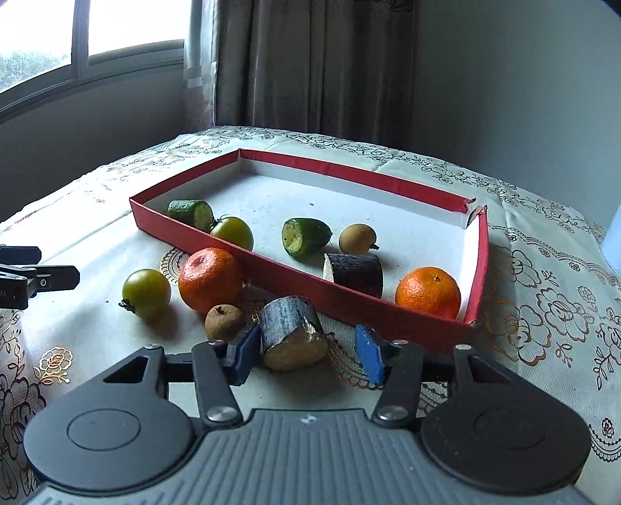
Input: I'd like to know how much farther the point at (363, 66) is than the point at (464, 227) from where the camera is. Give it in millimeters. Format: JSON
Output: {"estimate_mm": 648}
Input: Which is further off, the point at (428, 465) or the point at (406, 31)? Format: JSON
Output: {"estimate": "point at (406, 31)"}
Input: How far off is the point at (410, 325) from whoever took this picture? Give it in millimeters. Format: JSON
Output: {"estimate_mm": 155}
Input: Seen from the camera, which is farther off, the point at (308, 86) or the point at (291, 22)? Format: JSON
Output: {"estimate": "point at (308, 86)"}
